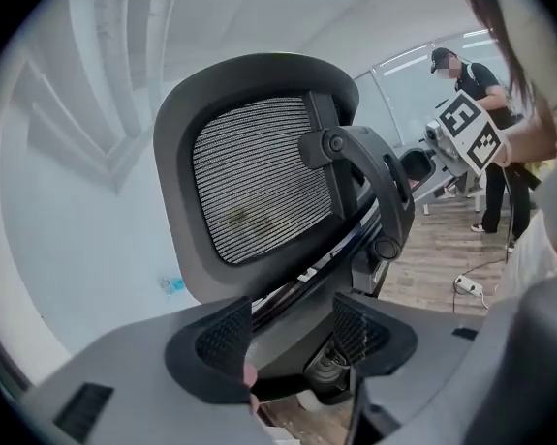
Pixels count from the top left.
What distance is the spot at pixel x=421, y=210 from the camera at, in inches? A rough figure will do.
60 in
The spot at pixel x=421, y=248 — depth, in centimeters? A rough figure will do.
108 cm
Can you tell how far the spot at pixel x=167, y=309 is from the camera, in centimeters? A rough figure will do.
70 cm
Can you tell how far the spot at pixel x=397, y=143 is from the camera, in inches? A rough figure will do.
67 in
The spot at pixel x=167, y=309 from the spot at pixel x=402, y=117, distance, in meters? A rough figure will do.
3.37 m
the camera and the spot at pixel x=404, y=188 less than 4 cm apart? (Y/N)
N
